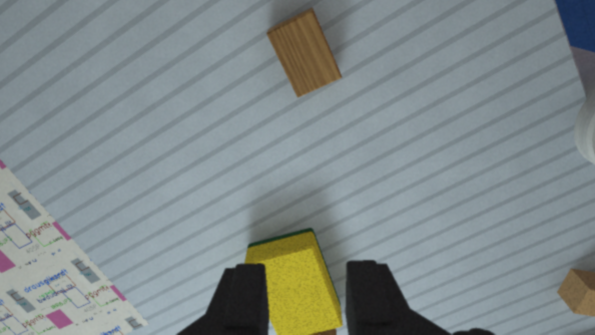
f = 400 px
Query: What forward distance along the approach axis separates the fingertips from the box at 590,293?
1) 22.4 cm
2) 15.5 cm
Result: 1)
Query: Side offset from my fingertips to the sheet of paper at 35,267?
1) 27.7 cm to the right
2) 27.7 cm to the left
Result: 2)
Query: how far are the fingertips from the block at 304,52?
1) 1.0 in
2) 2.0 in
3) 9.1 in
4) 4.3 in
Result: 3)
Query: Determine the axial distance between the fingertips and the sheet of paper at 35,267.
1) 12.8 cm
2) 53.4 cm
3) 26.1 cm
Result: 3)
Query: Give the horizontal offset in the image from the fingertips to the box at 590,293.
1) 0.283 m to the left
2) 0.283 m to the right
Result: 2)
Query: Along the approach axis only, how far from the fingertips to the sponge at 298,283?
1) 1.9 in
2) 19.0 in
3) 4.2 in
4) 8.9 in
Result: 4)
